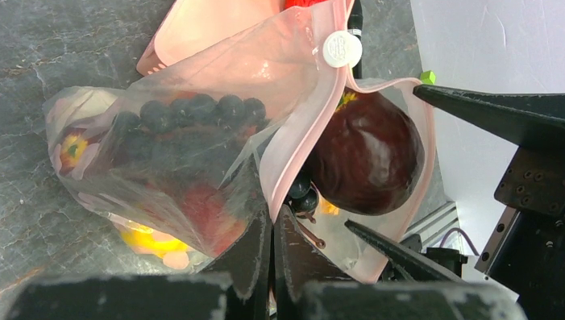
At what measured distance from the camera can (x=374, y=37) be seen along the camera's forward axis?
2.330 feet

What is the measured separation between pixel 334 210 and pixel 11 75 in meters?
0.315

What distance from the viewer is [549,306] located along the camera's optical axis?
0.554ft

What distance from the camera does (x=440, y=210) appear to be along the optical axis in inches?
32.87

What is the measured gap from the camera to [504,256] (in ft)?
0.674

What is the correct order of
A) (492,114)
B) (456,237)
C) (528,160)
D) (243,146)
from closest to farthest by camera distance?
(243,146) → (492,114) → (528,160) → (456,237)

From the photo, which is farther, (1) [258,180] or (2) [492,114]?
(2) [492,114]

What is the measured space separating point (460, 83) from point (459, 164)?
19.2 centimetres

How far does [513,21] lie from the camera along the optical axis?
0.713m

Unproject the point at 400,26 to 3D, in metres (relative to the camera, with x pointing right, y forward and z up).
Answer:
(0.263, 0.784, 0.299)

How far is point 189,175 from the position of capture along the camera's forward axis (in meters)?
0.169

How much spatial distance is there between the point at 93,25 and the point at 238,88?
0.930 feet

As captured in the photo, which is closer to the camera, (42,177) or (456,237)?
(42,177)

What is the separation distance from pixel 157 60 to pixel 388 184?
29.7 centimetres

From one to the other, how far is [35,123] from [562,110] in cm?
39.6

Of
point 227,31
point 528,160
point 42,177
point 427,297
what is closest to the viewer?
point 427,297

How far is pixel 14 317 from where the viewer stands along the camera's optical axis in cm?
3.1

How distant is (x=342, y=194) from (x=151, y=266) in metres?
0.271

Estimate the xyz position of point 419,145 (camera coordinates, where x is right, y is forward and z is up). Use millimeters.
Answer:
(81, 206, 9)

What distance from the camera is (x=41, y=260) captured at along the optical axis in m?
0.316

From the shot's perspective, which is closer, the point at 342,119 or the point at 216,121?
the point at 216,121

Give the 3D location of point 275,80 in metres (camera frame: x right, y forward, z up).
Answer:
(-0.003, 0.164, 0.037)

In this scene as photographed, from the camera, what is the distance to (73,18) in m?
0.352
